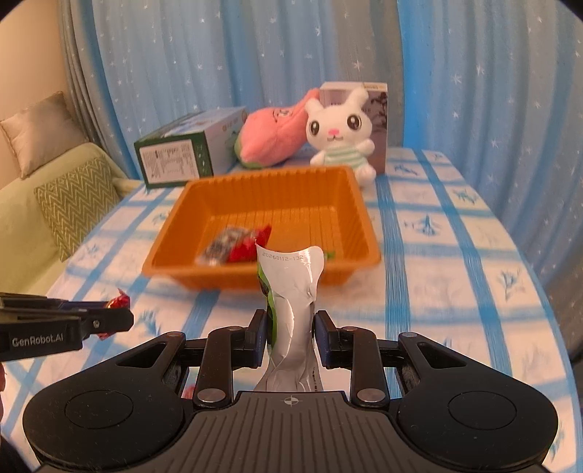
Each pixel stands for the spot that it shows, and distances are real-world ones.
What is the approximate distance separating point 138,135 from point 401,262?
1305mm

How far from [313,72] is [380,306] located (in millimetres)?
702

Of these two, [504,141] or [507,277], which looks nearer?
[507,277]

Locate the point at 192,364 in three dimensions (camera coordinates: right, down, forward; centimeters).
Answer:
(-3.4, 3.9, 8.4)

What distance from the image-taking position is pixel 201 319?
30.7 cm

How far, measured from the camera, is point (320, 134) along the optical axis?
0.45 m

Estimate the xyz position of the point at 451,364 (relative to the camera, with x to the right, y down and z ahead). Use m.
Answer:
(0.049, 0.034, 0.068)

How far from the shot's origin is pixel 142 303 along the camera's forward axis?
33.0cm

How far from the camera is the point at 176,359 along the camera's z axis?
7.5 cm

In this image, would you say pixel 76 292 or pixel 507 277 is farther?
pixel 76 292

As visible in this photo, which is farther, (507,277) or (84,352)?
(507,277)

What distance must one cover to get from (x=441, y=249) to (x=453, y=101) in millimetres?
486

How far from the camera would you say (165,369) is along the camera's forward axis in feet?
0.21

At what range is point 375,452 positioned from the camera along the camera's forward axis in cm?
3.9

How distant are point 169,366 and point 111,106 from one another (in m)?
1.49

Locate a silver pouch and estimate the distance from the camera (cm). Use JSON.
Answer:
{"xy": [293, 309], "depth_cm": 13.0}

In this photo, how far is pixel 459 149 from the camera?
60.4 cm

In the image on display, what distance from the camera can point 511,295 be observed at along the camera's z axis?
270mm
